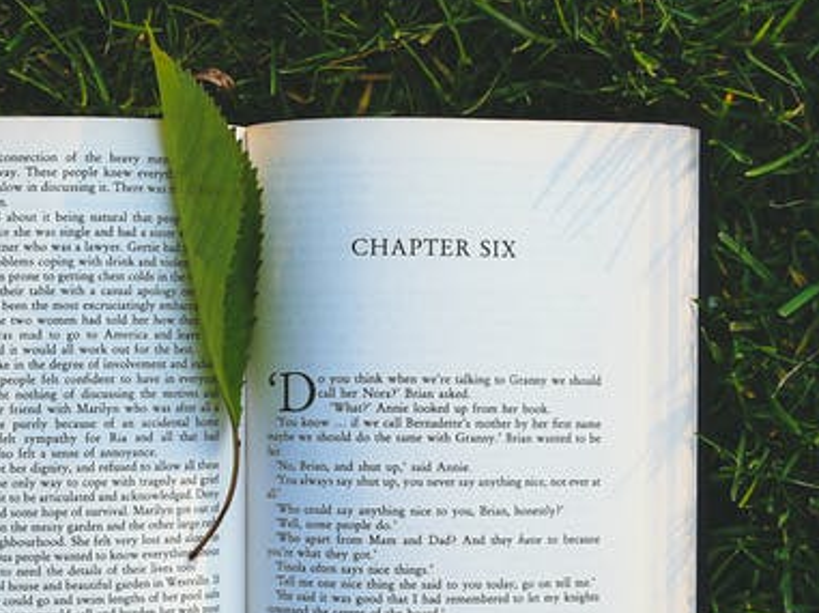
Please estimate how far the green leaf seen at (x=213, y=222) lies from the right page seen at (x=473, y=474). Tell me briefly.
It's about 9.9 cm.

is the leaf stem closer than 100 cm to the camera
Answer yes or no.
Yes.

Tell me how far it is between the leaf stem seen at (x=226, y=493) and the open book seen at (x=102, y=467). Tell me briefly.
I get 3.5 cm.

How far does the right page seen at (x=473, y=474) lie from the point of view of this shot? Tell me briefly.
I'd say 57.7 cm.

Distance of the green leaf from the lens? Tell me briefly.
Looks like 56.5 cm.

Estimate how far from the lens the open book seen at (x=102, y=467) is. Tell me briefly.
Close to 57.6 cm.

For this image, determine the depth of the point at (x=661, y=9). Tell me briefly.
Its depth is about 60.6 cm.

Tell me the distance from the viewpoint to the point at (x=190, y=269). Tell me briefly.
It's 57.0 cm away.

